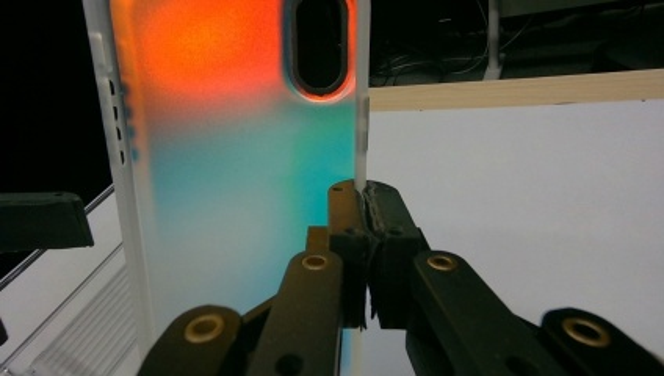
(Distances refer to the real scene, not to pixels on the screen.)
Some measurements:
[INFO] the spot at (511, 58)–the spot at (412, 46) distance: 506 mm.
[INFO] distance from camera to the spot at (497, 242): 250 mm.
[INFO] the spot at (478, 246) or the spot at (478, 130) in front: The spot at (478, 246).
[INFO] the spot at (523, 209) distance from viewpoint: 263 mm.
